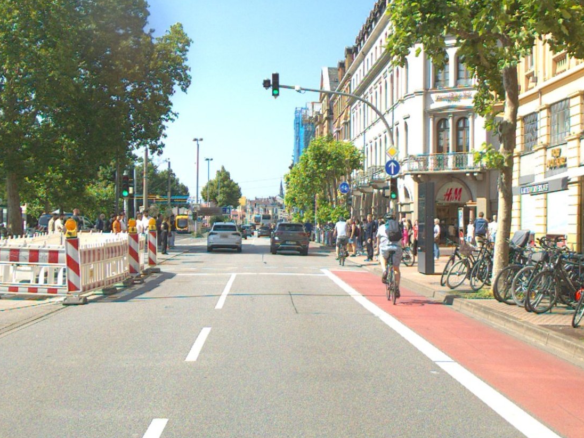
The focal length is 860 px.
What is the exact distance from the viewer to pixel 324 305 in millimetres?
16166

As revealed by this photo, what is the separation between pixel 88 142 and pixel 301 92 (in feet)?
60.1

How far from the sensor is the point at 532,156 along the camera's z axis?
30.0 m

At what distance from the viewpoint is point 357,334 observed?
466 inches

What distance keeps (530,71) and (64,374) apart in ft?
82.1

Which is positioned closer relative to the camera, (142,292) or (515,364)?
(515,364)

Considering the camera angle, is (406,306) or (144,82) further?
(144,82)

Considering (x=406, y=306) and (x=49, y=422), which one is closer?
(x=49, y=422)

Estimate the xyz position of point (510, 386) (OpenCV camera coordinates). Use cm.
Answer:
(207, 152, 818)

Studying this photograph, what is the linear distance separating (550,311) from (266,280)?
31.1ft

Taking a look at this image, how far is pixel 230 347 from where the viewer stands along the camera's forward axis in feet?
34.5

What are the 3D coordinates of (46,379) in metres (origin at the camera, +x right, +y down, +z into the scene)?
(-2.44, 1.51, 8.51)

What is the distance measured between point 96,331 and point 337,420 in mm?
6365

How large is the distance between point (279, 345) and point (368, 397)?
3.34 metres

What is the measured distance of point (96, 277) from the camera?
18.7m

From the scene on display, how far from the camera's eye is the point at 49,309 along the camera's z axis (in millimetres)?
15875

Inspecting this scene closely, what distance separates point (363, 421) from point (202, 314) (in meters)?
8.04

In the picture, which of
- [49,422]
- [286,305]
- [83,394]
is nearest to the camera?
[49,422]

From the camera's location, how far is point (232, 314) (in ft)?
46.9

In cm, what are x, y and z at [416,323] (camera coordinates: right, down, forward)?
(195, 156, 1342)

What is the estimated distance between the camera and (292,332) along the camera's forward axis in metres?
11.8

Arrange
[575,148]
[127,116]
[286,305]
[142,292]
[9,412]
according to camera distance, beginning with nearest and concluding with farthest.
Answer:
[9,412] → [286,305] → [142,292] → [575,148] → [127,116]

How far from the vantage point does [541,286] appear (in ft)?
48.7
